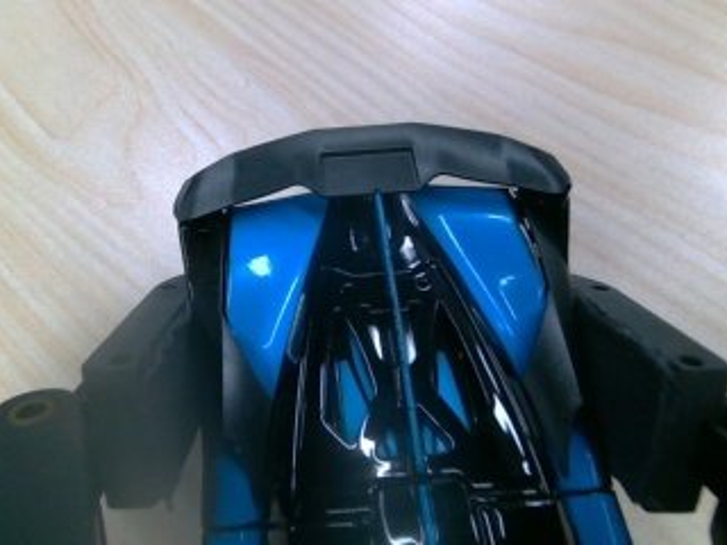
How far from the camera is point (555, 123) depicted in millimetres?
137

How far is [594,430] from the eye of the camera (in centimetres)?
7.5

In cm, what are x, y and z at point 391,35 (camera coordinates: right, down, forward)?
(0.8, -7.2, 14.9)

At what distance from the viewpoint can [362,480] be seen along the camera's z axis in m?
0.067

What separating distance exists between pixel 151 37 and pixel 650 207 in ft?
0.485

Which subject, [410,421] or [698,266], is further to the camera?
[698,266]

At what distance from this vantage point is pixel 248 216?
78 millimetres

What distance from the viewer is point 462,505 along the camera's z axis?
0.219 ft

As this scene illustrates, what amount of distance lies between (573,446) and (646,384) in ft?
0.042

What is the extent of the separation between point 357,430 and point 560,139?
0.102 metres

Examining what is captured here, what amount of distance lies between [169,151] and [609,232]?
0.113 metres

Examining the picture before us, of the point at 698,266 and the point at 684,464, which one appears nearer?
the point at 684,464

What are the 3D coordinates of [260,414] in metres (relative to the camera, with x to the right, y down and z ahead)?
(-0.015, 0.020, 0.070)

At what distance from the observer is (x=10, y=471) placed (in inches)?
1.89

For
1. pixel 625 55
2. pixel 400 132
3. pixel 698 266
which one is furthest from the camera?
pixel 625 55

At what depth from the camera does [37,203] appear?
0.119m

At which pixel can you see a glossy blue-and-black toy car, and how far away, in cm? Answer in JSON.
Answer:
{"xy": [387, 341], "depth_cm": 7.2}

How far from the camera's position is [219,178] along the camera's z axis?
8.1 centimetres
